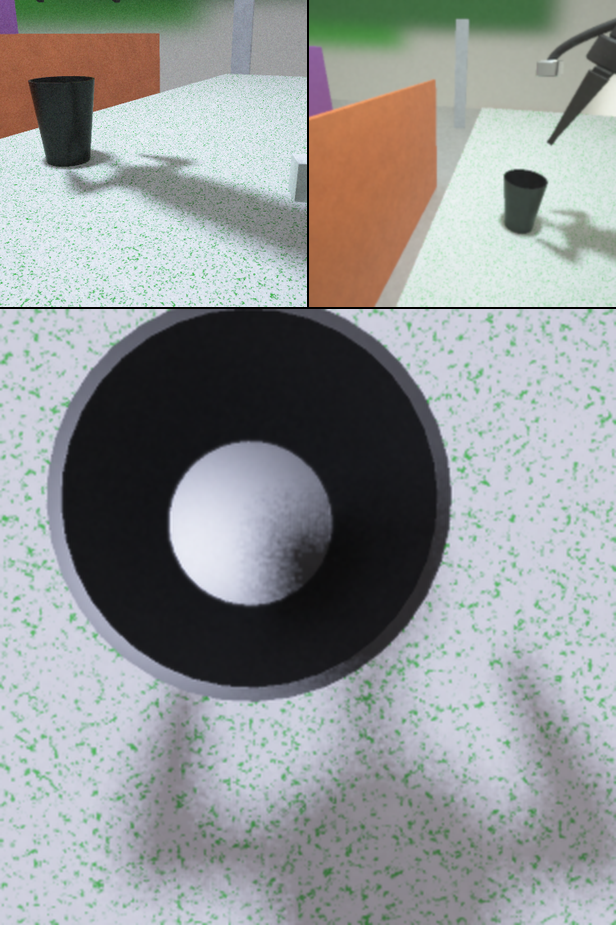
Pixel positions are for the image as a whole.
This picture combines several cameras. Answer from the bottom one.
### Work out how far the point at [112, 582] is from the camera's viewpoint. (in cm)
~20.5 cm

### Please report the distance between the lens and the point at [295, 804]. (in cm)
~30.0 cm

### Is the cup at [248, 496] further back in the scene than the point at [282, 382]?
Yes

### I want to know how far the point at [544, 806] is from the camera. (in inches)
~12.0 in

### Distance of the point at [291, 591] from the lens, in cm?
~29.2 cm

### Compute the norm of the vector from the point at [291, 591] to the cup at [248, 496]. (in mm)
~34 mm

